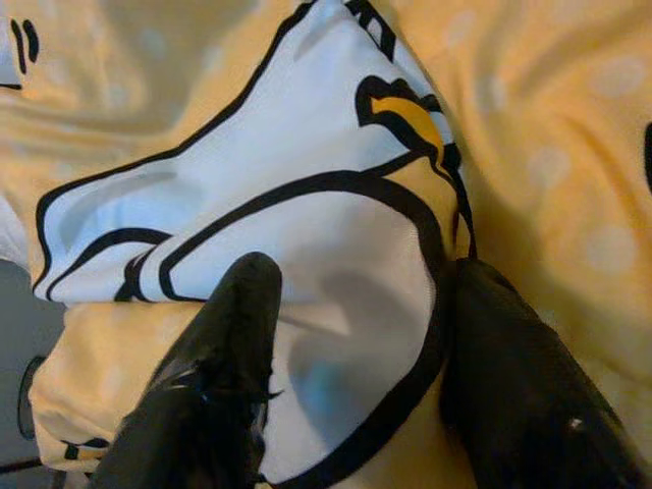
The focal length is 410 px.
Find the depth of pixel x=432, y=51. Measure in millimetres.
124 millimetres
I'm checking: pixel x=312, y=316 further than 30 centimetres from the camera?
nope
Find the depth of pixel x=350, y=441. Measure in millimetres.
89 millimetres
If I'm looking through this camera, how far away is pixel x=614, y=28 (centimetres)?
9.6 centimetres
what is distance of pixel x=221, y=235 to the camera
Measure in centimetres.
13.3 centimetres
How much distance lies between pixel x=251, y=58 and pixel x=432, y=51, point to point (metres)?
0.073 metres
